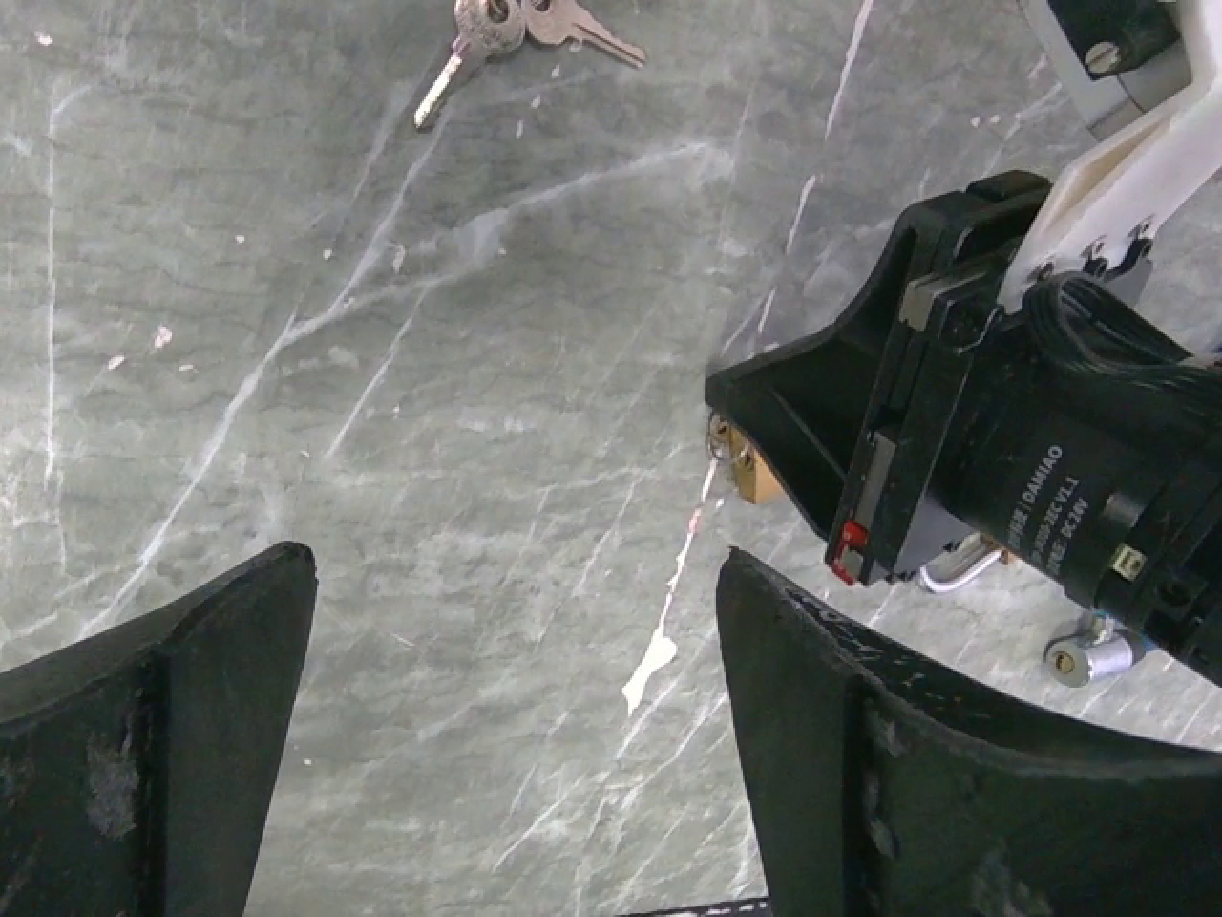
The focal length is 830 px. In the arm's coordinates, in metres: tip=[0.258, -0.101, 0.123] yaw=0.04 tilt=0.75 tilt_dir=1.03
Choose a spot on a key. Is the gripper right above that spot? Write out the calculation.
Key: at (501, 39)
Spot straight below the gripper: (355, 424)
Gap right in the picture ≈ 0.044 m
Gap up in the picture ≈ 0.108 m
Picture right, in the arm's axes = (cos(yaw), sin(yaw)) = (cos(0.04), sin(0.04)) = (0.999, 0.040)
Picture up, in the arm's axes = (-sin(yaw), cos(yaw)) = (-0.040, 0.999)
Move = gap right × picture right + gap up × picture up = 0.044 × (0.999, 0.040) + 0.108 × (-0.040, 0.999) = (0.040, 0.110) m
Target = tip + move = (0.258, -0.101) + (0.040, 0.110) = (0.298, 0.009) m
Distance to move = √(0.040² + 0.110²) = 0.117 m
Lined up (within 0.02 m)? 0.117 ≥ 0.02, so no
